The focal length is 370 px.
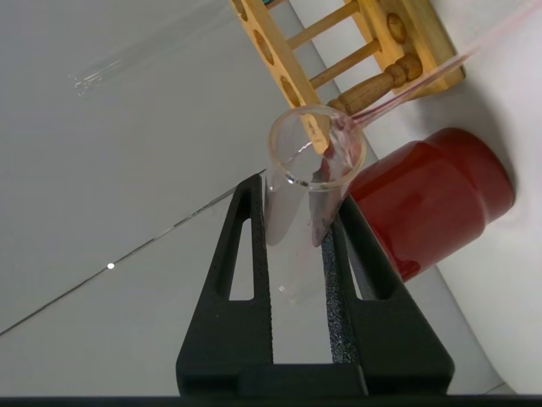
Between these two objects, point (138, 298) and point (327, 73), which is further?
point (138, 298)

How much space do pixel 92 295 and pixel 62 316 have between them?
0.145 feet

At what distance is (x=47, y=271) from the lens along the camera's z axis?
1.346 ft

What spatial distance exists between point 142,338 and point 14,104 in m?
0.301

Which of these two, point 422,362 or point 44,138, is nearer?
point 422,362

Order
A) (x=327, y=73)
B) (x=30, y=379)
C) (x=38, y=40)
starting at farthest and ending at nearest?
(x=30, y=379), (x=38, y=40), (x=327, y=73)

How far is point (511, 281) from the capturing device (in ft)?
1.007

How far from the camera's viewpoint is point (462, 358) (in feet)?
1.595

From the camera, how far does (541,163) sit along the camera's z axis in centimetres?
19.4

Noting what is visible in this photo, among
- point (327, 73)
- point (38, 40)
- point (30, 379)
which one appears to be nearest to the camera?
point (327, 73)

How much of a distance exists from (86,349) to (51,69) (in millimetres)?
323

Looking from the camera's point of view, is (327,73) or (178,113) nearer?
(327,73)

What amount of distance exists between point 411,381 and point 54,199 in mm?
430

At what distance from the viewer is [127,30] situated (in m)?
0.384

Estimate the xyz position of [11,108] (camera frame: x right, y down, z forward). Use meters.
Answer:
(-0.282, -0.103, 0.383)

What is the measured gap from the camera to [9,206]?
0.396 m

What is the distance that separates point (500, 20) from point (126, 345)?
461 millimetres

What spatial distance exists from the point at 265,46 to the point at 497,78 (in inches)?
4.98

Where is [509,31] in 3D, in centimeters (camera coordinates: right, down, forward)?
(10.7, -7.7, 16.5)

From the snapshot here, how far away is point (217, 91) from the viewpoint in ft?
1.322

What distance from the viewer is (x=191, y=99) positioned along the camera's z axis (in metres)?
0.401

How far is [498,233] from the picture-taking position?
280mm

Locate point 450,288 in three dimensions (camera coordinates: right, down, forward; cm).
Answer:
(22.7, 10.7, 46.6)
